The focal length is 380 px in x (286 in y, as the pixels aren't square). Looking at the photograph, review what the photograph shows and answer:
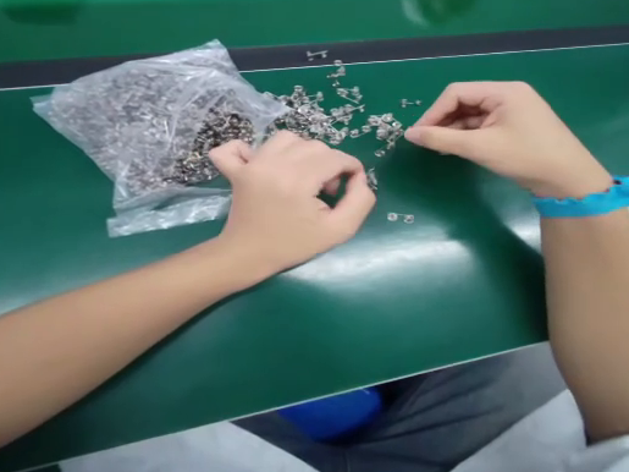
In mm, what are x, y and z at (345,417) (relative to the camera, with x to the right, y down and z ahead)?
(39, 278, 515)

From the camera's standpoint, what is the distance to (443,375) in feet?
1.578

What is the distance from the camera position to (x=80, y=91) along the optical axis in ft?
0.901

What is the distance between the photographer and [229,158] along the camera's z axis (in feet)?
0.859

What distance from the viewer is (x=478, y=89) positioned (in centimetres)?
23.5

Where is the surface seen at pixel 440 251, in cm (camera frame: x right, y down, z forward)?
(10.5, 1.4, 32.4)

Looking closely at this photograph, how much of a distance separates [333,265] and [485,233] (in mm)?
158

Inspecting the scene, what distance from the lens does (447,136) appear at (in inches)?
9.94

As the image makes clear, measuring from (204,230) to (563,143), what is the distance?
0.264 m

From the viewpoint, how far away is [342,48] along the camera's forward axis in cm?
65.2

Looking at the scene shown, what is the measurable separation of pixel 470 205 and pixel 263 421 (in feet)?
1.191

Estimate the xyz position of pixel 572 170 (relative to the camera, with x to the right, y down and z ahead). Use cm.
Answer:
(16.3, -5.5, 23.0)

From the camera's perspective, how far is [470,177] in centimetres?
36.8

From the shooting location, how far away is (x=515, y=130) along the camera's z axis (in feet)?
0.748

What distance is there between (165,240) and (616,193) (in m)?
0.308

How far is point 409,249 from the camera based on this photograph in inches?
12.45
